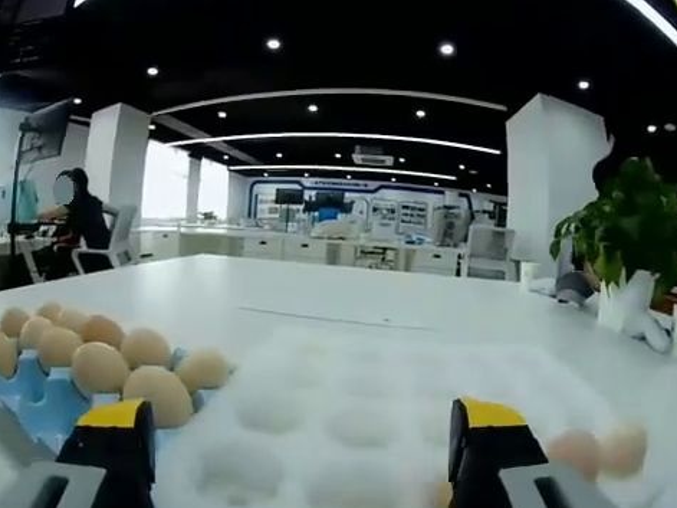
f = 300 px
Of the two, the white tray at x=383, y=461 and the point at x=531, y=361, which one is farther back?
the point at x=531, y=361
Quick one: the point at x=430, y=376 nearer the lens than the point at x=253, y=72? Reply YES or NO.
YES
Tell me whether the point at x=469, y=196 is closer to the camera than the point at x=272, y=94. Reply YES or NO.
NO
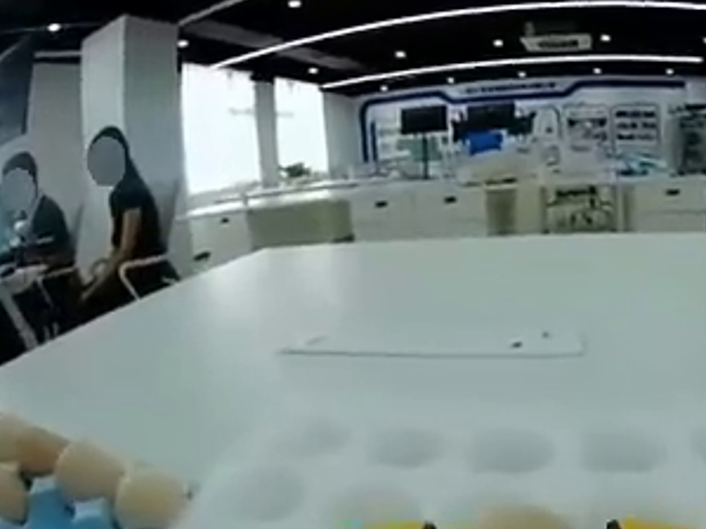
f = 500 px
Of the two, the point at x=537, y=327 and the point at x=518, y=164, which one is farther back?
the point at x=518, y=164
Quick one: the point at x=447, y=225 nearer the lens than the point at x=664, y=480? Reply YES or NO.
NO
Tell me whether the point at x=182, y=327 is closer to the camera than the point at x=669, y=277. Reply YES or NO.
NO
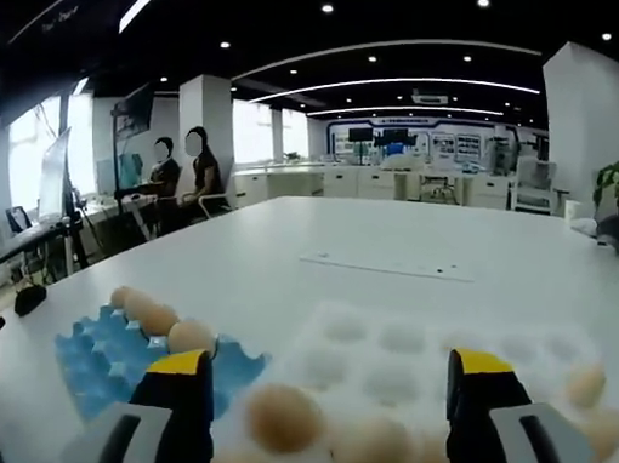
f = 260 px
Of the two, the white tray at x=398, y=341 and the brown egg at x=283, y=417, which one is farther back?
the white tray
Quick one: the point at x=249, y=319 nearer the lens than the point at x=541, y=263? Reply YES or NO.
YES
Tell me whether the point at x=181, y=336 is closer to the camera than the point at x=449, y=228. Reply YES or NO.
YES
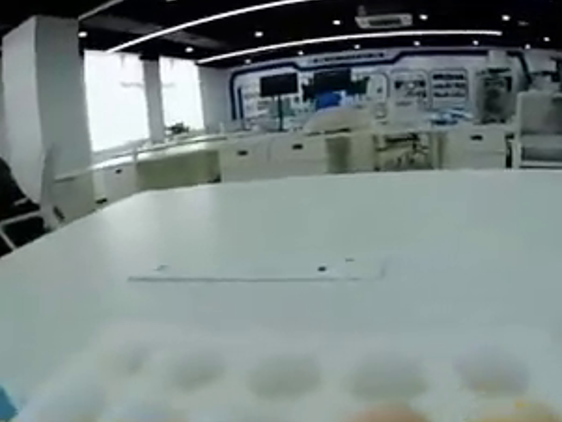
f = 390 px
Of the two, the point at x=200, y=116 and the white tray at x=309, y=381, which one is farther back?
the point at x=200, y=116
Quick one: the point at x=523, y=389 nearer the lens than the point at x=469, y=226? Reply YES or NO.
YES
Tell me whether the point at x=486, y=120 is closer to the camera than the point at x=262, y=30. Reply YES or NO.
YES
